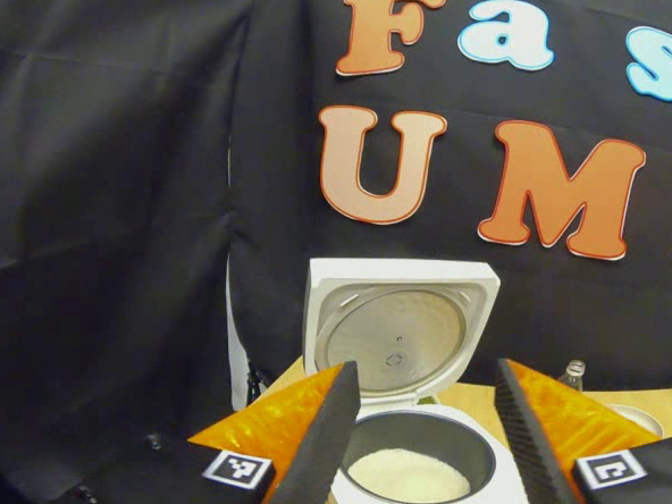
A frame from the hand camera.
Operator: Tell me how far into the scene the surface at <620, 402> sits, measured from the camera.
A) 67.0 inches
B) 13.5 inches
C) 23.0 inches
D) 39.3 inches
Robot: C) 23.0 inches
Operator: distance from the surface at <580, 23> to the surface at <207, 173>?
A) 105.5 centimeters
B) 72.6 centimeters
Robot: A) 105.5 centimeters
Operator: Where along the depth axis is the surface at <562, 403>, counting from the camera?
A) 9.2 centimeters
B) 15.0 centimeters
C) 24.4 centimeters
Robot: A) 9.2 centimeters
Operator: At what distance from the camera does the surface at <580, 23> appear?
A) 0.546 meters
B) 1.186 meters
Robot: A) 0.546 meters
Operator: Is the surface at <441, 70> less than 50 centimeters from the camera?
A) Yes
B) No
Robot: B) No
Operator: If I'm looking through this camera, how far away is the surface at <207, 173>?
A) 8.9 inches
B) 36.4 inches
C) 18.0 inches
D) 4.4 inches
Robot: B) 36.4 inches
